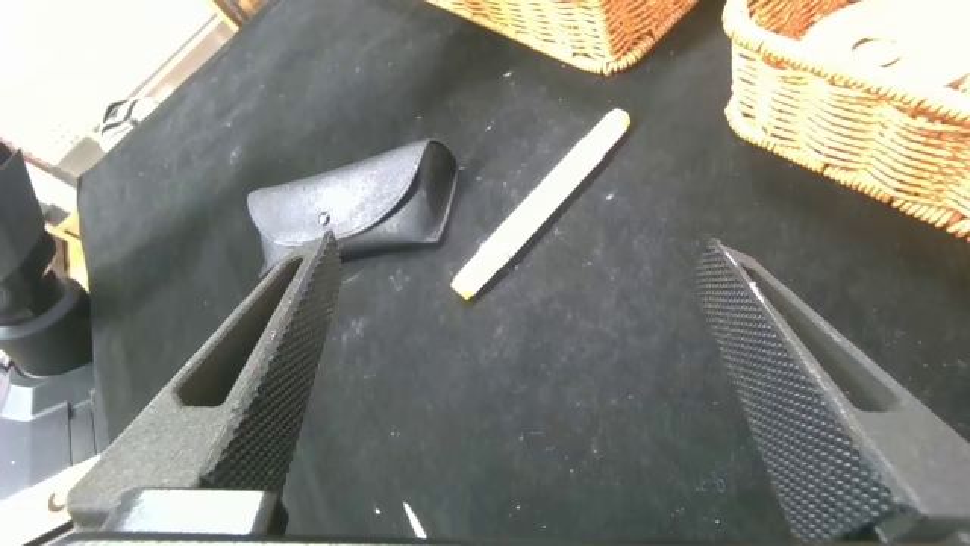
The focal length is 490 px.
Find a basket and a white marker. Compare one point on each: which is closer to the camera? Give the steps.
Basket: at (867, 128), depth ≈ 20.7 cm
White marker: at (561, 182), depth ≈ 30.6 cm
Comparison: 20.7 < 30.6
Closer to the camera: basket
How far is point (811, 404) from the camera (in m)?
0.08
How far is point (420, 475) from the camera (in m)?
0.26
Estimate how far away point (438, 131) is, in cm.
39.3
